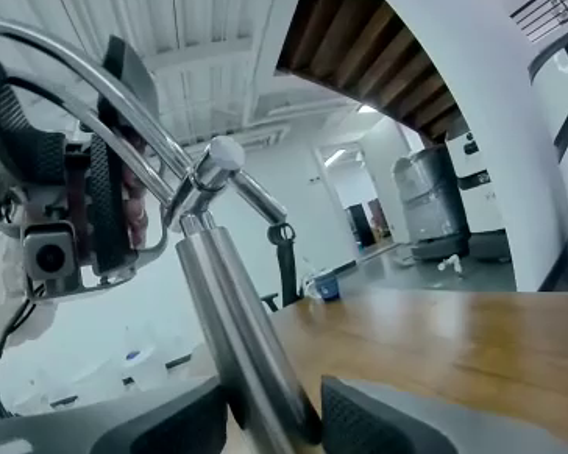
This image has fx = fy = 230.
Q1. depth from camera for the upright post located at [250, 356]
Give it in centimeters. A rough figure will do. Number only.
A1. 9

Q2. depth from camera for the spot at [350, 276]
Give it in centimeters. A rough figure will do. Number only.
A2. 291

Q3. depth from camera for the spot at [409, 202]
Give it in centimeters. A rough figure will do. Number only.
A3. 226

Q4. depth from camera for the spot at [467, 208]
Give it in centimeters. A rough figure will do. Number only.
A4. 156

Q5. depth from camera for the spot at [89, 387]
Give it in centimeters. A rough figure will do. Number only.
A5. 180

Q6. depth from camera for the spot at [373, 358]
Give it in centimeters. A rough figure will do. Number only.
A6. 33

